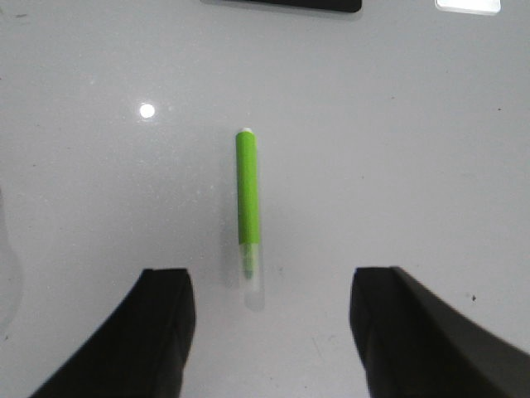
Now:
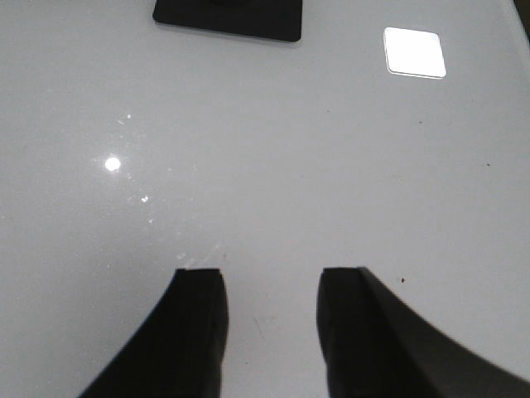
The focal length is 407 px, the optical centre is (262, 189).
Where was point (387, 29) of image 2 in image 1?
out of view
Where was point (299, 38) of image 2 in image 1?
[359, 8]
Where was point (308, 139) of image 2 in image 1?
[369, 133]
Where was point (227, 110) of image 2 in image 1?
[278, 100]
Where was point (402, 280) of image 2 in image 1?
[473, 298]
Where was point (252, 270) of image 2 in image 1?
[310, 285]
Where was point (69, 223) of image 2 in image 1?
[118, 233]
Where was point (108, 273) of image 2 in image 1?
hidden
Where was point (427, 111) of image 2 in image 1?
[507, 95]
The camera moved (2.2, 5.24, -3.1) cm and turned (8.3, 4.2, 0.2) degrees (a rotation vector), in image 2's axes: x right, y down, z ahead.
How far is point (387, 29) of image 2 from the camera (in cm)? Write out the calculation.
Same point in image 1: out of view, so can't triangulate
Estimated depth ≈ 49.0 cm
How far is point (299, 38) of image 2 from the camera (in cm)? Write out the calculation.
Same point in image 1: (359, 8)
Lens distortion: small
Corrected for the turn = (359, 8) rotated by (-8.3, -4.2, -0.2) degrees = (323, 77)
Shift in y = 77 - 38 = 39 px
Pixels from centre = 77 - 189 = -112 px
Depth = (focal length * move down - pixels from centre * move ahead) / shift = (407 * 5.24 - (-112) * (-3.1)) / 39 = (2132.68 - 347.2) / 39 = 1785.48 / 39 = 45.8 cm
